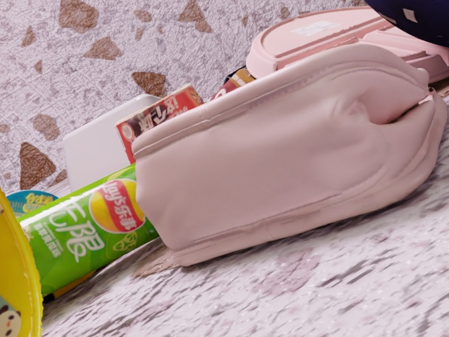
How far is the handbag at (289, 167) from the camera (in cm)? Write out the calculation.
Edges: (146, 215), (438, 94)
Physical size ≈ 22.9 cm
Size in the image = √((438 − 146)² + (215 − 94)²) = 316 px
Focal length ≈ 630 px
Distance = focal length × physical size / size in the image = 630 × 22.9 / 316 = 45.7 cm
